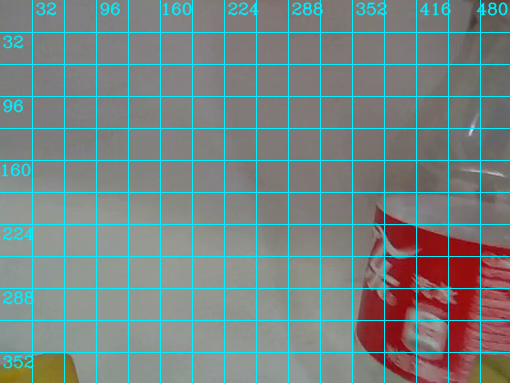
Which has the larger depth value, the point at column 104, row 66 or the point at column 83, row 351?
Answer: The point at column 83, row 351, by depth.
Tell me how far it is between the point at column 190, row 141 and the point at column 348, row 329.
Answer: Estimated: 11.3 centimetres.
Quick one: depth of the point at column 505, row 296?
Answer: I'd say 11.6 centimetres.
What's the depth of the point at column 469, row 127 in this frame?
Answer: The point at column 469, row 127 sits about 17.0 centimetres away.
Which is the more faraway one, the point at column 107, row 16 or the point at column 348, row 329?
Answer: The point at column 107, row 16 is further.
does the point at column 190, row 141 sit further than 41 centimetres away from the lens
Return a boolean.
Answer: false
